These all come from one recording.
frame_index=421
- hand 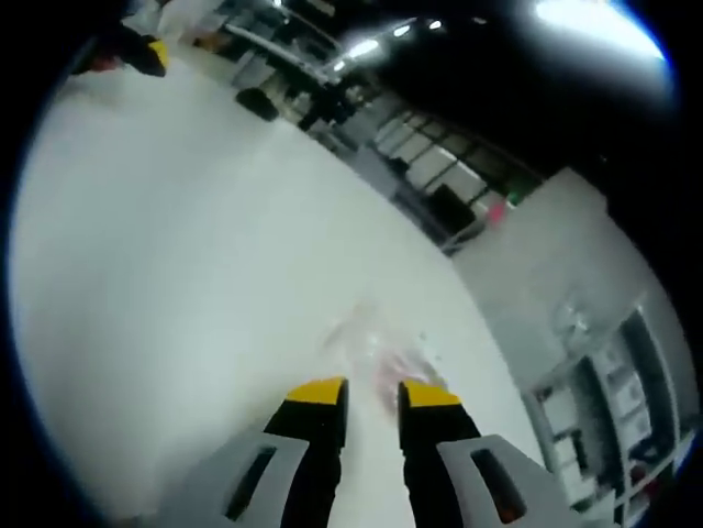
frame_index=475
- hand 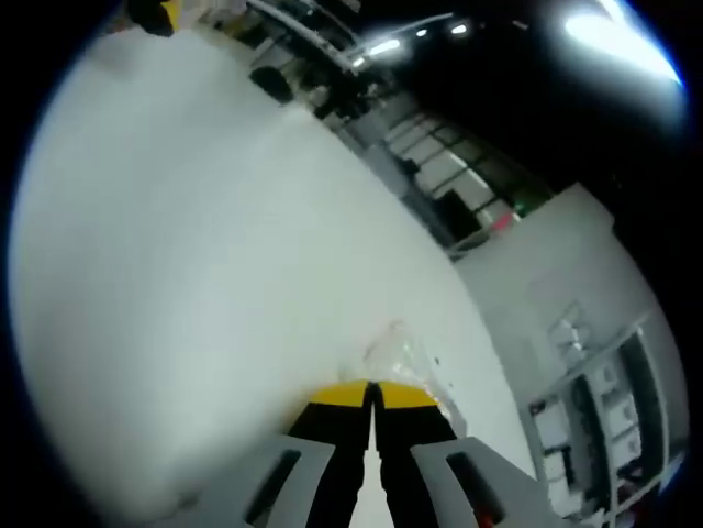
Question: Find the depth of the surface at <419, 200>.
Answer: 2.11 m.

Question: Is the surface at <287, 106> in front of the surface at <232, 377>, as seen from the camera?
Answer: No.

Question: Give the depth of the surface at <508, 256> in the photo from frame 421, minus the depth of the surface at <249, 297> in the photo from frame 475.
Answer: 2.20 m.

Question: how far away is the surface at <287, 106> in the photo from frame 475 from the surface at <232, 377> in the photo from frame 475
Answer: 0.42 m.

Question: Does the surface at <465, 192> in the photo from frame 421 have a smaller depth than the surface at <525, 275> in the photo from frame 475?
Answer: No.

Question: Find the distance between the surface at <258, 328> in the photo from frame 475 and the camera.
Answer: 0.09 m.

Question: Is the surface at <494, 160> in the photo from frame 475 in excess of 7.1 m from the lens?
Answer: No.

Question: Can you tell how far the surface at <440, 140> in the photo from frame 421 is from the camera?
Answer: 3.94 m.

